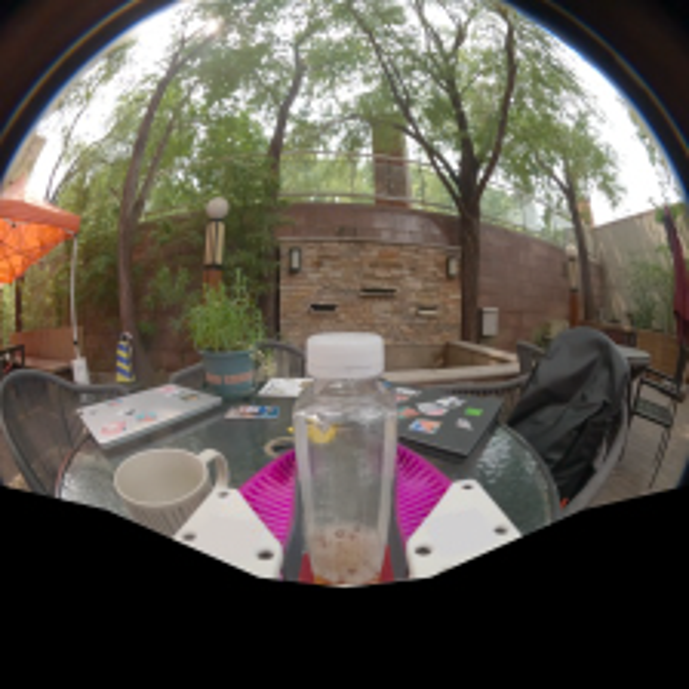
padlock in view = N.
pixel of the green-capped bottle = No green-capped bottle visible.
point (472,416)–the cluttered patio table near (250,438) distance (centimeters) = 38
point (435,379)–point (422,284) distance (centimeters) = 199
